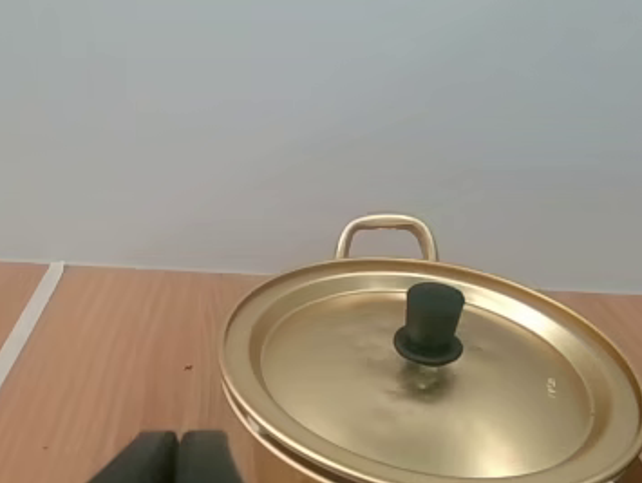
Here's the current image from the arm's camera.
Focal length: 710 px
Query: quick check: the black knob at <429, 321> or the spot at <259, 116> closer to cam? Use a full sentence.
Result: Checking the black knob at <429, 321> against the spot at <259, 116>, the one with less depth is the black knob at <429, 321>.
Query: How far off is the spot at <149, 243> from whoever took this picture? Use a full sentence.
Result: The spot at <149, 243> lies at roughly 0.49 meters from the camera.
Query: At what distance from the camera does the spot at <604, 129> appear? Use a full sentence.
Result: From the viewpoint of this photo, the spot at <604, 129> is 0.47 meters away.
